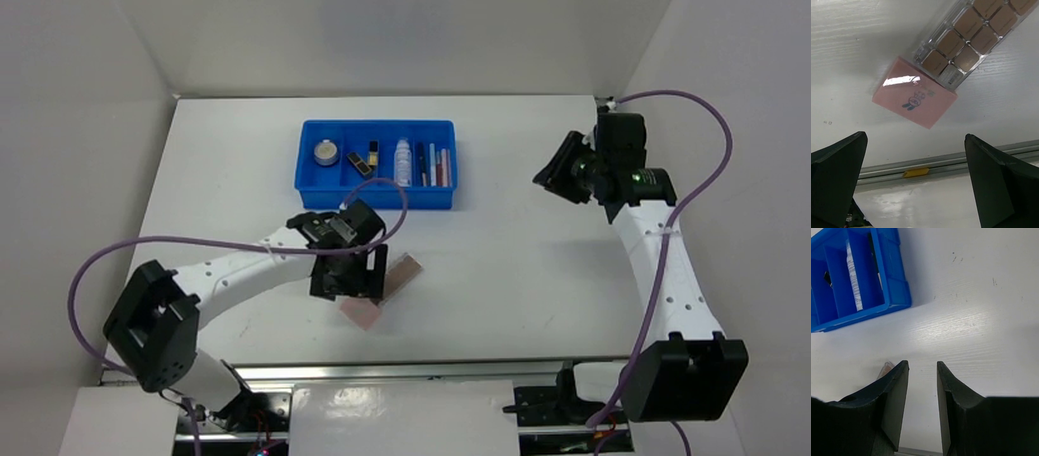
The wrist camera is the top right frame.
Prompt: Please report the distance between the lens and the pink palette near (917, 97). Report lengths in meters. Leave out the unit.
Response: 0.190

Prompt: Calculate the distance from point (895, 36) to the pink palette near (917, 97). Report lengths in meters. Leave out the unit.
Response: 0.061

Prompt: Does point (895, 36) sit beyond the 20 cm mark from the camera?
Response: No.

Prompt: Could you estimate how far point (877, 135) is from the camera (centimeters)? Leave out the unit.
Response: 22.4

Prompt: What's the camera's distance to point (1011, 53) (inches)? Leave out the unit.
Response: 7.2

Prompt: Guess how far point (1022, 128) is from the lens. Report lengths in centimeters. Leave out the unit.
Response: 24.3

